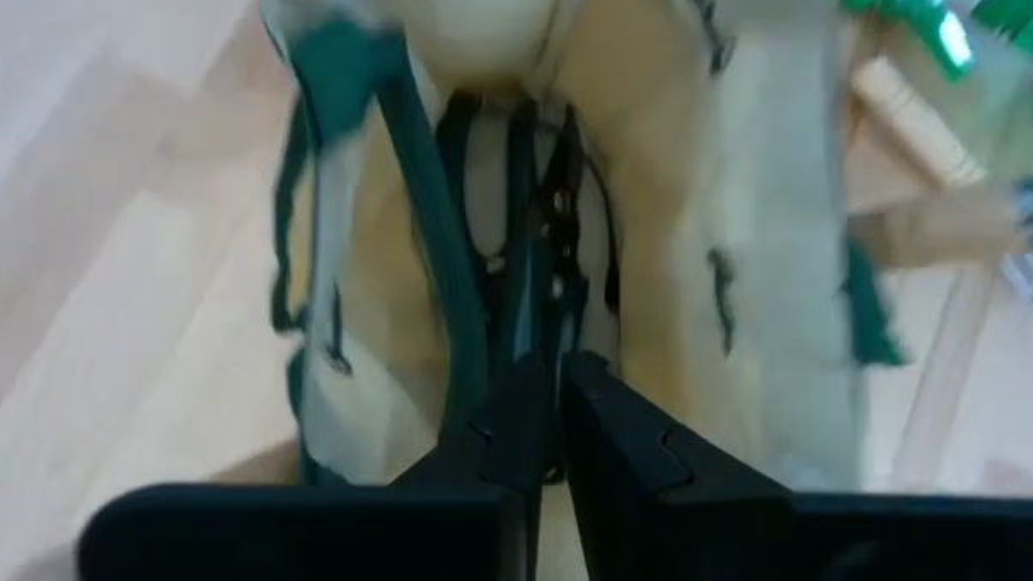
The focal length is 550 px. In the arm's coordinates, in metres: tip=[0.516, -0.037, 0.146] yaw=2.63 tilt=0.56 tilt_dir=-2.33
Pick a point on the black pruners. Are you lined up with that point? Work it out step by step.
Black pruners: pixel (527, 239)
Where the gripper would land: (472, 383)
Gap right in the image ≈ 0.024 m
Gap up in the image ≈ 0.064 m
Image right, in the arm's axes = (cos(yaw), sin(yaw)) = (cos(2.63), sin(2.63)) = (-0.872, 0.490)
Image up, in the arm's axes = (-sin(yaw), cos(yaw)) = (-0.490, -0.872)
Move = gap right * image right + gap up * image up = 0.024 * (-0.872, 0.490) + 0.064 * (-0.490, -0.872) = (-0.052, -0.044) m
Target = tip + move = (0.516, -0.037) + (-0.052, -0.044) = (0.464, -0.081) m
Distance to move = sqrt((-0.052)^2 + (-0.044)^2) = 0.068 m
Lined up (within 0.02 m)? 0.068 >= 0.02, so no
